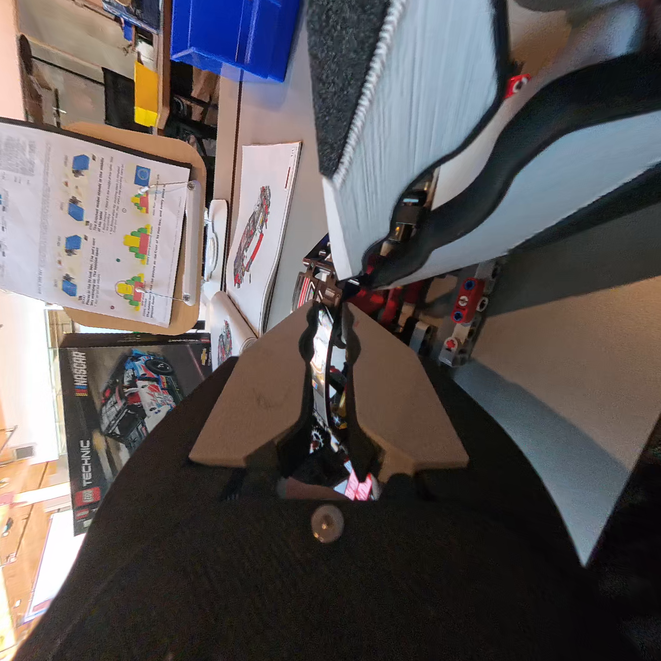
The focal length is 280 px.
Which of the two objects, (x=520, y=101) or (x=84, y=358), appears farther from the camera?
(x=84, y=358)

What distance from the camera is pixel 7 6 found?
424.1 centimetres

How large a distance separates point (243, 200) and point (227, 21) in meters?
0.305

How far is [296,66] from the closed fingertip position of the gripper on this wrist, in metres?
0.335

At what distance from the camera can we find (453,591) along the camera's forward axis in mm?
42

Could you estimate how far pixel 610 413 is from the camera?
0.360 ft

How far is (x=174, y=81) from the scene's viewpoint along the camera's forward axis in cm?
140.4

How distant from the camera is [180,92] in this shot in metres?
1.441

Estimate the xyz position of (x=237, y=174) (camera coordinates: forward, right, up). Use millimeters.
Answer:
(503, -169, 283)

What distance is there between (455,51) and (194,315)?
0.554m

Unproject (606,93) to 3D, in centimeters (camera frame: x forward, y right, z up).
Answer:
(5.2, 5.1, 4.4)

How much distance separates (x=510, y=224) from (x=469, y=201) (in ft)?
0.044

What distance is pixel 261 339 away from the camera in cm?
10.3

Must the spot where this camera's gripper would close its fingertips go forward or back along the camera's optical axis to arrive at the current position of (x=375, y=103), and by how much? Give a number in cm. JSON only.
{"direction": "back", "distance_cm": 9.7}

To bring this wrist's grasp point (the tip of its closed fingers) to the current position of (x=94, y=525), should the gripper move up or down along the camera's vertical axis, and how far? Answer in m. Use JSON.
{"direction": "down", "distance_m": 0.052}

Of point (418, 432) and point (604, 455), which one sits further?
point (604, 455)

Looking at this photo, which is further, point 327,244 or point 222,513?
point 327,244

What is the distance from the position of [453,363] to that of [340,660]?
5.27 inches

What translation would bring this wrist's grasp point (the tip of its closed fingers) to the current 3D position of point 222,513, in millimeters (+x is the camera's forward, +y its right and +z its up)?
(-101, -20, -49)

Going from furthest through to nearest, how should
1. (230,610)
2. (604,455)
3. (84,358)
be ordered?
(84,358)
(604,455)
(230,610)

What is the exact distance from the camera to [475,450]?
0.217 ft

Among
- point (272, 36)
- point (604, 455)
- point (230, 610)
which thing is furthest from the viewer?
point (272, 36)

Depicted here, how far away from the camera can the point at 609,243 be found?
0.360ft

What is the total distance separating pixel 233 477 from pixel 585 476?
142 millimetres

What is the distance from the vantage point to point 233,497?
0.061m

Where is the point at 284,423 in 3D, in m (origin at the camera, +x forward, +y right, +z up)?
(0.072, -0.012, -0.024)

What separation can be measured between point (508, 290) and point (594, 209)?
7.5 centimetres
